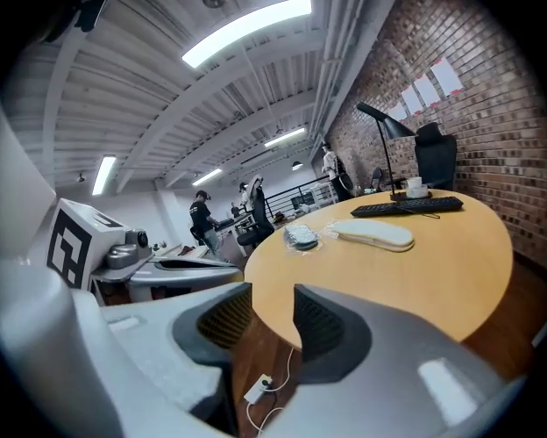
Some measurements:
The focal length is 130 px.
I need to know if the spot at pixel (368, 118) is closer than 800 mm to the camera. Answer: no
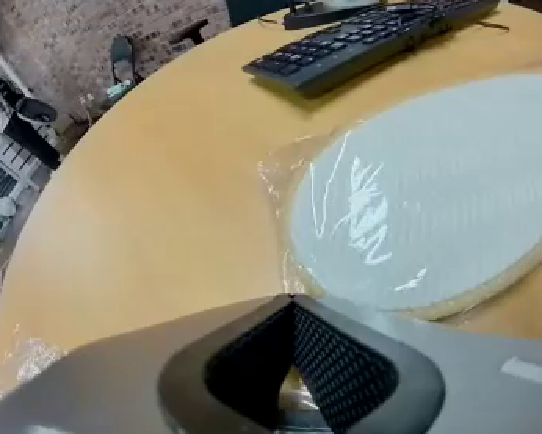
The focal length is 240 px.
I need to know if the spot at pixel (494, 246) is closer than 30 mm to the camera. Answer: no
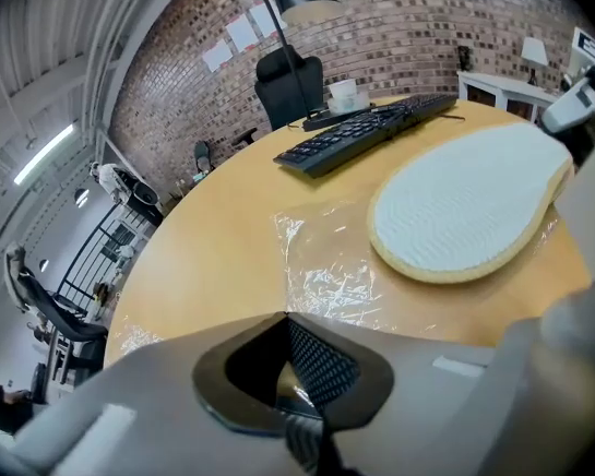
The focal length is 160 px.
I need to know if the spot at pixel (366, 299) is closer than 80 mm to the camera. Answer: no
